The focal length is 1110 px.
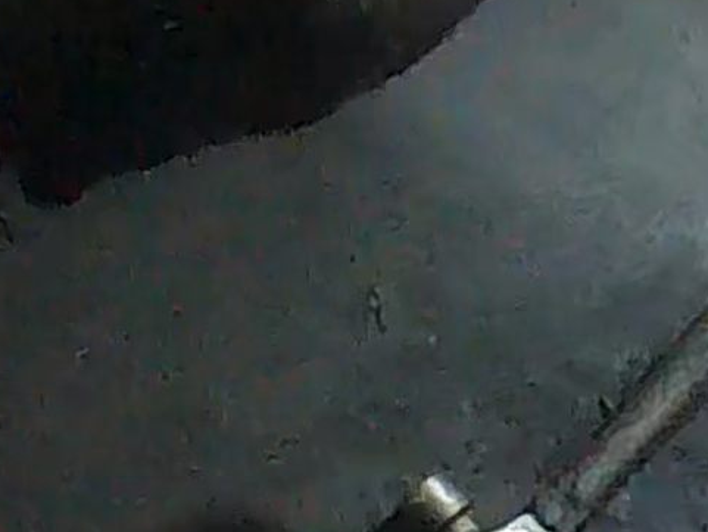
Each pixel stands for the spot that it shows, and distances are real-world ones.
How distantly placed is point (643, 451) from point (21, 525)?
13.67 inches

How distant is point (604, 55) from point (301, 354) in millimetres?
312

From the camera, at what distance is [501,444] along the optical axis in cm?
64.3

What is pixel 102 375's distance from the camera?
0.634 metres

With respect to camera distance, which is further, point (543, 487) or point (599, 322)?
point (599, 322)

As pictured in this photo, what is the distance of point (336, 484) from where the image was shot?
62.5cm

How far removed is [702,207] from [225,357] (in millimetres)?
317

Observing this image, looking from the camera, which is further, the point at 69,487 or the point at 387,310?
the point at 387,310

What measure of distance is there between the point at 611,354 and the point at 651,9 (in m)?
0.252

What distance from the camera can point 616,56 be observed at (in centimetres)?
80.0

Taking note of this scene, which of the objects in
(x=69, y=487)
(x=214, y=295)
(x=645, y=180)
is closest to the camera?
(x=69, y=487)

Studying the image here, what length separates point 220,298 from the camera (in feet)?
2.195

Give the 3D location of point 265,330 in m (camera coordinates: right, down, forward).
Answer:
(-0.054, 0.039, 0.665)

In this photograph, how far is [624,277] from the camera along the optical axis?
0.707 meters

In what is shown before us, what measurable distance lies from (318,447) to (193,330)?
102 mm

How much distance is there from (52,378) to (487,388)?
25.5 centimetres

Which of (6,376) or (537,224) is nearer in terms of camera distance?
(6,376)

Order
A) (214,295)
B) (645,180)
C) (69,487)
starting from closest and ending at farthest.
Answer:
(69,487) → (214,295) → (645,180)

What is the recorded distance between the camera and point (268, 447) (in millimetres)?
635

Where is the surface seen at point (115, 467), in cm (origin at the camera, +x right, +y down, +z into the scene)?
(-13.4, 11.3, 60.8)

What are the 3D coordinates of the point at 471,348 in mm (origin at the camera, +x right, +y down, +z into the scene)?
(69, 50, 676)

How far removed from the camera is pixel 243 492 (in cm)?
61.6

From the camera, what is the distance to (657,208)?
2.387ft
